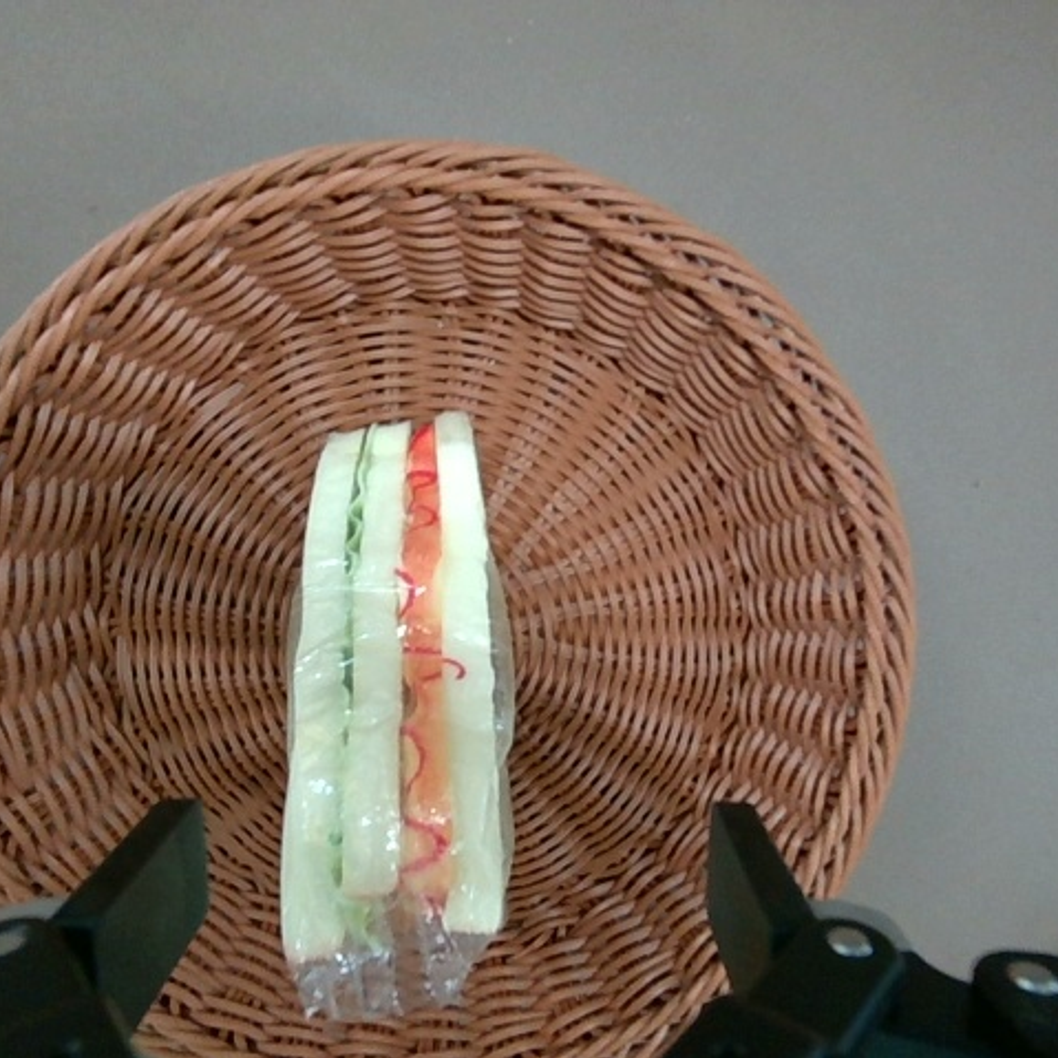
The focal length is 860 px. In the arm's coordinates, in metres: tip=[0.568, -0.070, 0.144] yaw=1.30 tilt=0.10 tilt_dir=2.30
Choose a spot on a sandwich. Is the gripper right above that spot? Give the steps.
Sandwich: at (396, 721)
Where the gripper would land: (465, 752)
Gap right in the image: about -0.016 m
Gap up in the image: about 0.007 m
Image right, in the arm's axes = (cos(yaw), sin(yaw)) = (cos(1.30), sin(1.30)) = (0.267, 0.964)
Image up, in the arm's axes = (-sin(yaw), cos(yaw)) = (-0.964, 0.267)
Move = gap right * image right + gap up * image up = -0.016 * (0.267, 0.964) + 0.007 * (-0.964, 0.267) = (-0.011, -0.014) m
Goal = tip + move = (0.568, -0.070) + (-0.011, -0.014) = (0.557, -0.084) m
Length of the move = sqrt((-0.011)^2 + (-0.014)^2) = 0.018 m
Lined up (within 0.02 m)? 0.018 < 0.02, so yes
